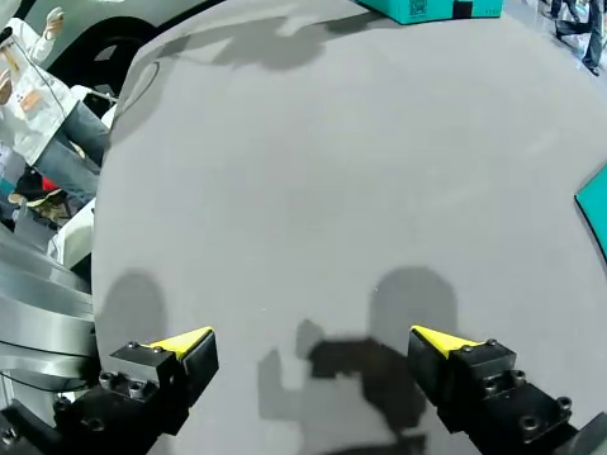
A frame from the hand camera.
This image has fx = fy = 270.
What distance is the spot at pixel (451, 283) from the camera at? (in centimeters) 19.8 cm, roughly.
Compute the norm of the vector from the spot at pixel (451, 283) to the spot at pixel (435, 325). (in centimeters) roughly 3.8 cm
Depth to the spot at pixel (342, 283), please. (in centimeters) Roughly 22.2 cm from the viewpoint.
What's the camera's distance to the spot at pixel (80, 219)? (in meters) That's 0.711 m.
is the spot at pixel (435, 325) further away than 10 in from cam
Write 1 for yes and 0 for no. 0
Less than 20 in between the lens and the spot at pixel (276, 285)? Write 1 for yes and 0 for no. 1
